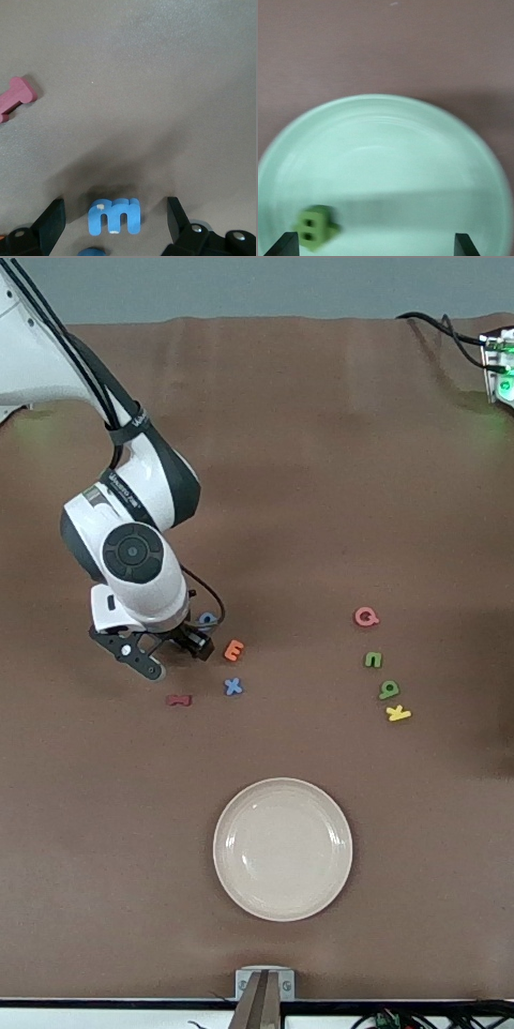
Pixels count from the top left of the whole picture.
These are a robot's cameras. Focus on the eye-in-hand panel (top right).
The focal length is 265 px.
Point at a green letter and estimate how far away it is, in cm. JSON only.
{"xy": [316, 227], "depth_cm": 21.1}
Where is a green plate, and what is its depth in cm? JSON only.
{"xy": [472, 158], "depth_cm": 19.7}
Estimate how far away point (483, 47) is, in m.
0.200
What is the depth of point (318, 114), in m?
0.193
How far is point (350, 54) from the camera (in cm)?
20.6
